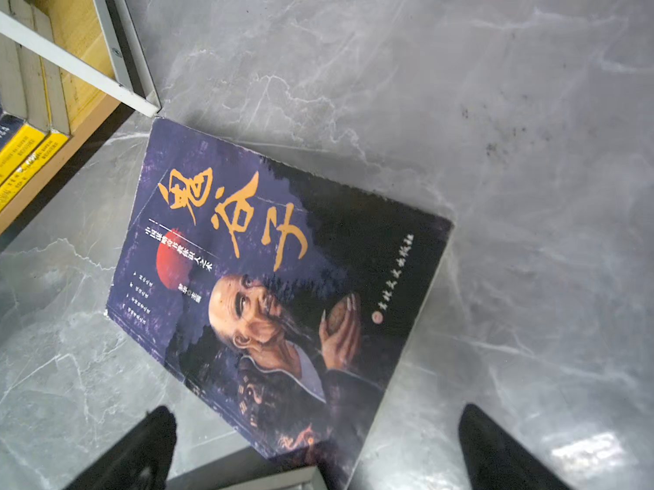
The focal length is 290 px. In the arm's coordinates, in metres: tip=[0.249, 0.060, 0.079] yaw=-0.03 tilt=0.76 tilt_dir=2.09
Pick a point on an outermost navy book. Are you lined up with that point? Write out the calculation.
Outermost navy book: pixel (275, 270)
Where the gripper would land if lowered vertically: (360, 381)
Gap right in the image: about -0.049 m
Gap up in the image: about 0.053 m
Image right, in the arm's axes = (cos(yaw), sin(yaw)) = (cos(-0.03), sin(-0.03)) = (1.000, -0.030)
Image up, in the arm's axes = (-sin(yaw), cos(yaw)) = (0.030, 1.000)
Move = gap right * image right + gap up * image up = -0.049 * (1.000, -0.030) + 0.053 * (0.030, 1.000) = (-0.047, 0.054) m
New position = tip + move = (0.249, 0.060) + (-0.047, 0.054) = (0.202, 0.114) m
Distance to move = sqrt((-0.047)^2 + 0.054^2) = 0.072 m
Lined up (within 0.02 m)? 0.072 >= 0.02, so no
